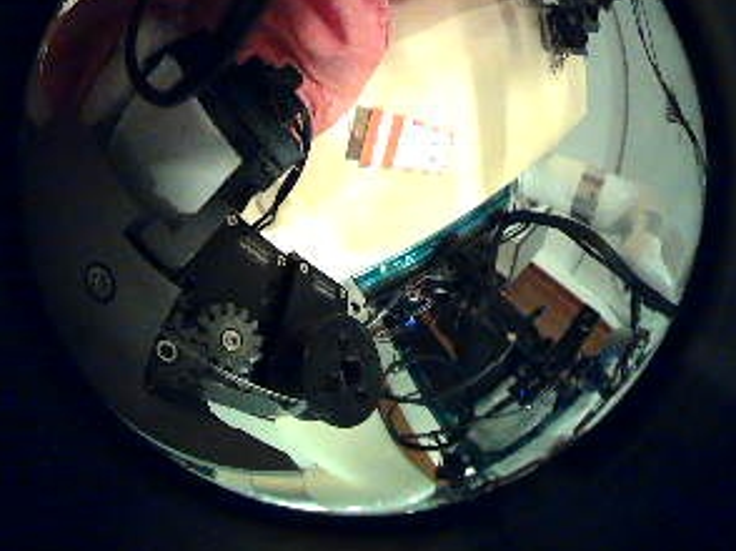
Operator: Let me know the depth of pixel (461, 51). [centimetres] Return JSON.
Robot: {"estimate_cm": 6.8}
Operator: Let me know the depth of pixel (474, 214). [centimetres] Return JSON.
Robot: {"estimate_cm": 29.0}
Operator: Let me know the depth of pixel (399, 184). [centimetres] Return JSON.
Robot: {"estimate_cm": 14.4}
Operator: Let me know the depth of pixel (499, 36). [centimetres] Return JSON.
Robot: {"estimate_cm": 5.6}
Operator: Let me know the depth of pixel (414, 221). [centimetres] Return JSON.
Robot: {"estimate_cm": 18.3}
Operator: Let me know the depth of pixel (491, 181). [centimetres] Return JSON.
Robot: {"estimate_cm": 18.9}
